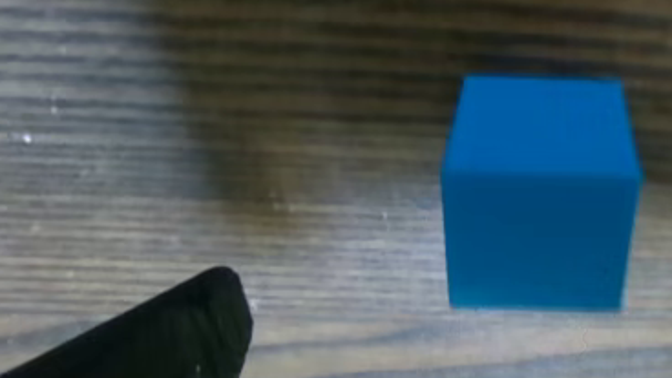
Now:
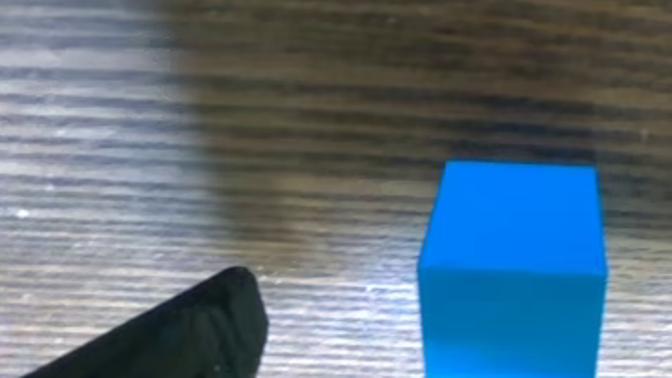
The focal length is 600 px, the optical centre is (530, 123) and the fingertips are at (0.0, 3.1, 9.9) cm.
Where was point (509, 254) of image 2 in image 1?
[537, 160]
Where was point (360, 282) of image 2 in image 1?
[376, 209]
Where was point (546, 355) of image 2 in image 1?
[574, 266]
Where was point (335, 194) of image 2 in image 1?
[351, 114]
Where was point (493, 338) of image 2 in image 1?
[521, 248]
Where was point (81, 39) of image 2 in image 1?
out of view
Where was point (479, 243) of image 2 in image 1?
[505, 150]
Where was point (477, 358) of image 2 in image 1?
[504, 271]
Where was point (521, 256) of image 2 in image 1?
[549, 161]
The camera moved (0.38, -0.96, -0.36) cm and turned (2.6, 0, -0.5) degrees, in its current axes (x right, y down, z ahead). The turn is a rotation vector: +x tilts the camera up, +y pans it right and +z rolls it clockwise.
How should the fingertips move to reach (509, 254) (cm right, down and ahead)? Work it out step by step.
Match in image 1: (537, 160)
Lens distortion: small
With the camera's turn undone = (537, 160) rotated by (-2.6, 0, 0.5) degrees = (537, 187)
Disparity in y = 187 − 254 = -67 px
Pixels from centre = 187 − 123 = 64 px
Depth = (focal length × move down − pixels from centre × move ahead) / disparity = (600 × (-0.96) − 64 × (-0.36)) / (-67) = (-576 − (-23.04)) / (-67) = -552.96 / (-67) = 8.3 cm
Right of the camera = (x − centre x) × depth / focal length = (509 − 530) × 8.3 / 600 = -0.3 cm
Down from the camera = (y − centre y) × depth / focal length = (254 − 123) × 8.3 / 600 = 1.8 cm
From the fingertips = (right, down, depth) − fingertips = (-0.3, 1.8, 8.3) − (0.0, 3.1, 9.9) = (-0.3, -1.3, -1.6) cm
Between the fingers? no
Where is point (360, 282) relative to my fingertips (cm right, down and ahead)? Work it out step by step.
Match in image 1: (376, 209)
Lens distortion: small
With the camera's turn undone = (376, 209) rotated by (-2.6, 0, 0.5) degrees = (374, 236)
Disparity in y = 236 − 282 = -46 px
Pixels from centre = 236 − 123 = 113 px
Depth = (focal length × move down − pixels from centre × move ahead) / disparity = (600 × (-0.96) − 113 × (-0.36)) / (-46) = (-576 − (-40.68)) / (-46) = -535.32 / (-46) = 11.6 cm
Right of the camera = (x − centre x) × depth / focal length = (360 − 530) × 11.6 / 600 = -3.3 cm
Down from the camera = (y − centre y) × depth / focal length = (282 − 123) × 11.6 / 600 = 3.1 cm
From the fingertips = (right, down, depth) − fingertips = (-3.3, 3.1, 11.6) − (0.0, 3.1, 9.9) = (-3.3, 0.0, 1.7) cm
Between the fingers? maybe
